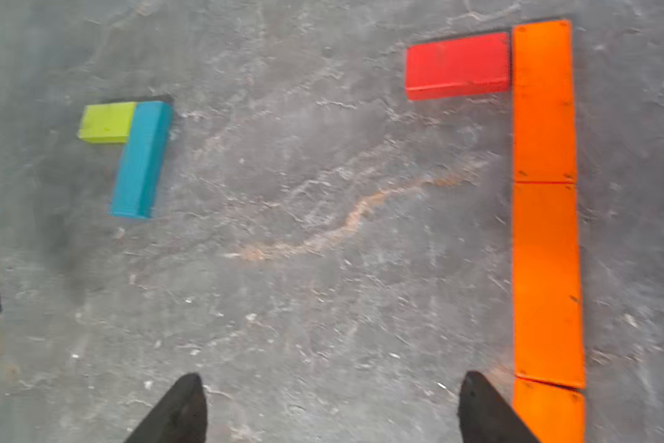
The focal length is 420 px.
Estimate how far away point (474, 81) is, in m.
0.25
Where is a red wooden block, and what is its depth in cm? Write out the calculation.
Position in the image: (456, 65)
Opposite edges: (405, 71), (510, 61)
Apparent size = sqrt((510 - 405)^2 + (71 - 61)^2) = 105 px
Physical size ≈ 6.1 cm
Depth = focal length * physical size / apparent size = 420 * 6.1 / 105 = 24.4 cm
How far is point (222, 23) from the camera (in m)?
0.36
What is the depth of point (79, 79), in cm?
41.8
